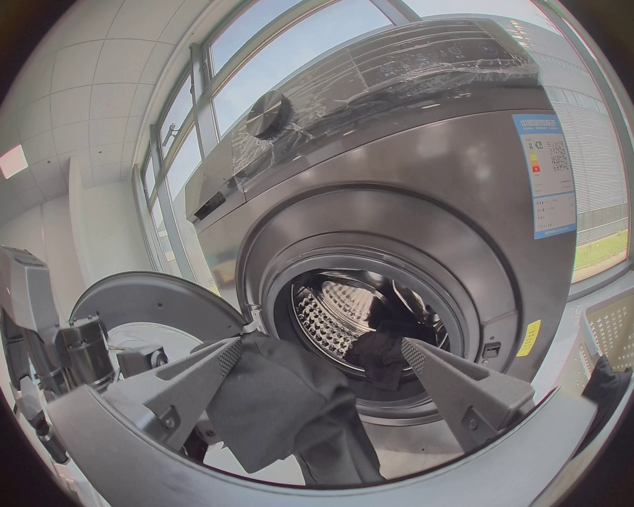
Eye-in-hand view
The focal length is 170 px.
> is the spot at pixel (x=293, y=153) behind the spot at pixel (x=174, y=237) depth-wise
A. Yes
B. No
B
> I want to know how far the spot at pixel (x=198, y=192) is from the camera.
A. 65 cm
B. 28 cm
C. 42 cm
B
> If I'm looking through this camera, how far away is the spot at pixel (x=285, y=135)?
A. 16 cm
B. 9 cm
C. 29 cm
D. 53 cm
A
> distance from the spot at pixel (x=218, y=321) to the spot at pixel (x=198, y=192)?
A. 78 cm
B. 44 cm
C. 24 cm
C
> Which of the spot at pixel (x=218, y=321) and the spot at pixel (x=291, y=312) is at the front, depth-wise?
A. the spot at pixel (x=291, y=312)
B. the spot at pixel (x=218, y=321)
B
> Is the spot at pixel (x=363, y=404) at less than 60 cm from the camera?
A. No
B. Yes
B
